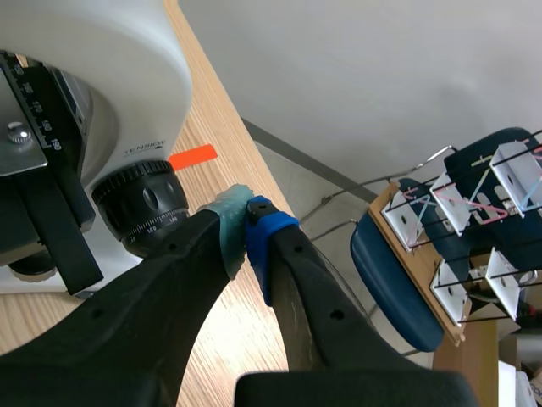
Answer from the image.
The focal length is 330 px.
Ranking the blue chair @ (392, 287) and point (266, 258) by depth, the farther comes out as the blue chair @ (392, 287).
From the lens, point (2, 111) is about 0.145 m away.
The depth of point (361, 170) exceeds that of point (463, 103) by 0.395 m.
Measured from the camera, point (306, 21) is 0.947 m away.
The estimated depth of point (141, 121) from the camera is 0.171 m.
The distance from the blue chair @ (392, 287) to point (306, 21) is 0.811 m.
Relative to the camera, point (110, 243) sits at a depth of 0.270 m.
